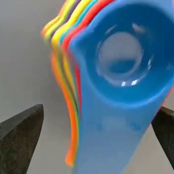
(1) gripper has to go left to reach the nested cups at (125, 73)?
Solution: no
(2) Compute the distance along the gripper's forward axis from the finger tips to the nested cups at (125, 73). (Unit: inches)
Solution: 0.7 inches
